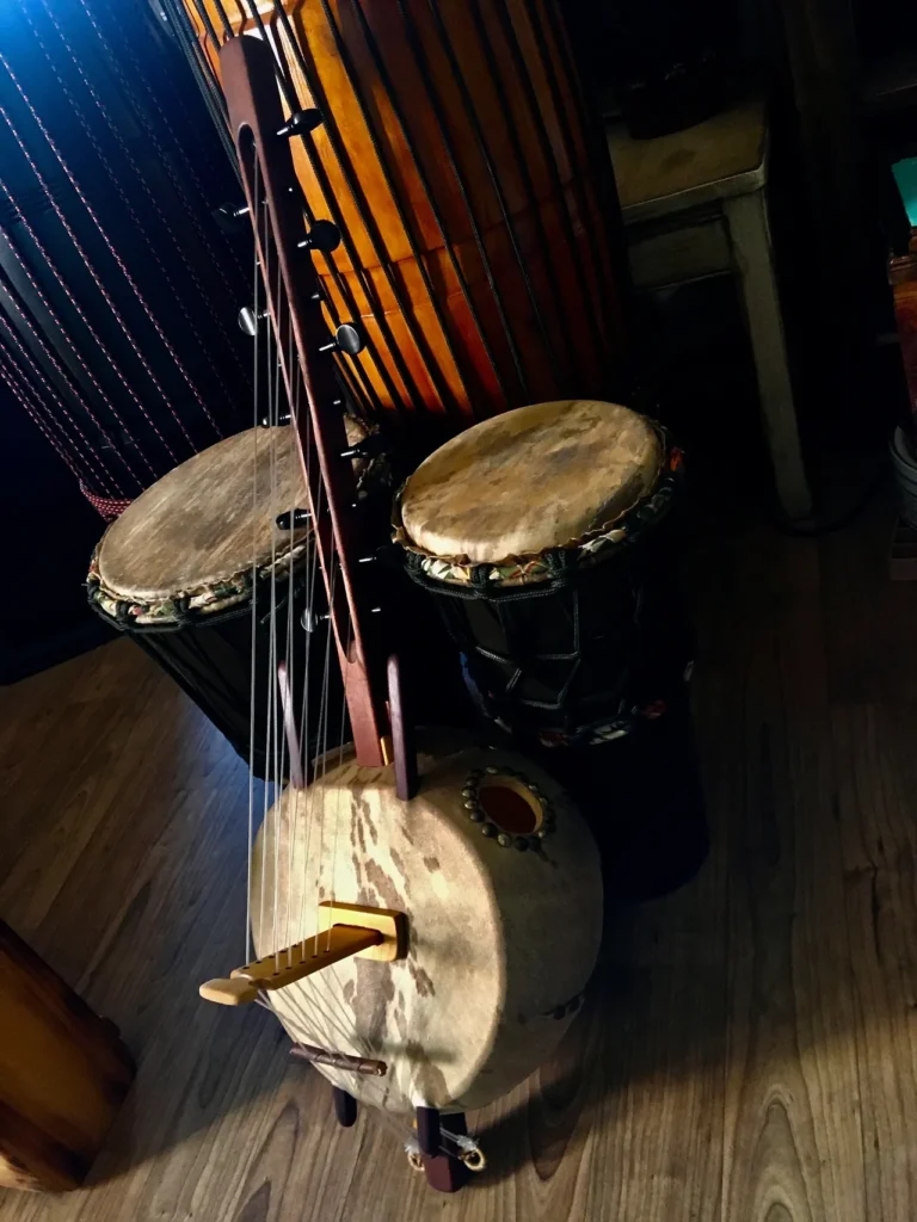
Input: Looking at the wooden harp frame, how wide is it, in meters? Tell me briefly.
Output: Something like 0.05 meters.
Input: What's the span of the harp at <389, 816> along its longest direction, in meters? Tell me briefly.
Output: Best guess, 1.12 meters.
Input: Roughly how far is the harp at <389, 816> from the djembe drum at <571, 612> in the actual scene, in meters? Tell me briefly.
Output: Roughly 0.27 meters in a straight line.
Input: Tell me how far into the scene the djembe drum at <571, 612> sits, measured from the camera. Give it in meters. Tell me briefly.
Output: Maybe 1.43 meters.
